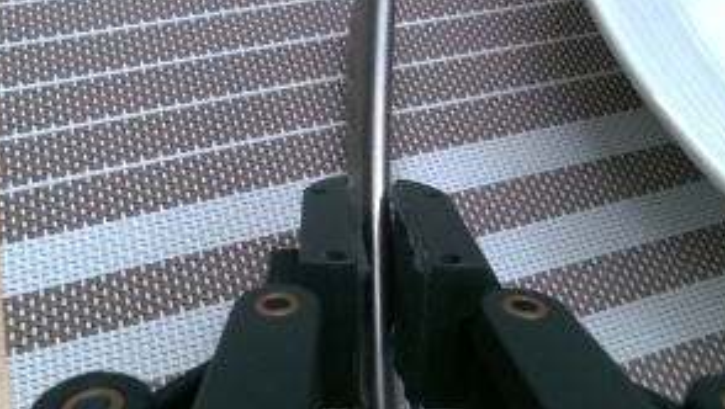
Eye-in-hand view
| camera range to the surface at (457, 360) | 8.0 centimeters |
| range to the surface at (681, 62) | 10.7 centimeters |
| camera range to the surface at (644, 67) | 9.8 centimeters |
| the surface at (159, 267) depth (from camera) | 10.6 centimeters |
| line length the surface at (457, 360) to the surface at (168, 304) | 5.8 centimeters |
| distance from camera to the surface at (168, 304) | 10.3 centimeters |
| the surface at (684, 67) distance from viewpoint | 10.6 centimeters |
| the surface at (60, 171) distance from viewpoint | 11.2 centimeters |
